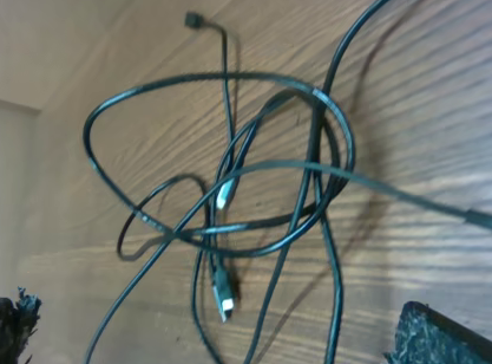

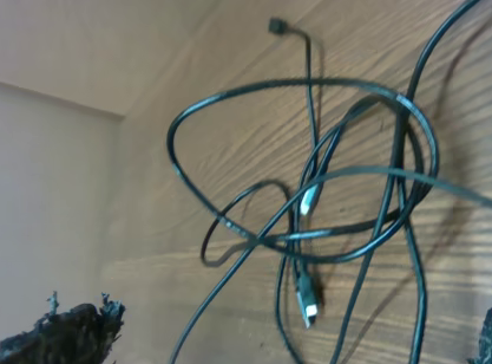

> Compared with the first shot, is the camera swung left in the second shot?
yes
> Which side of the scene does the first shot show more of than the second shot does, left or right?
right
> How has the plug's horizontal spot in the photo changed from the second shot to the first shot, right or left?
left
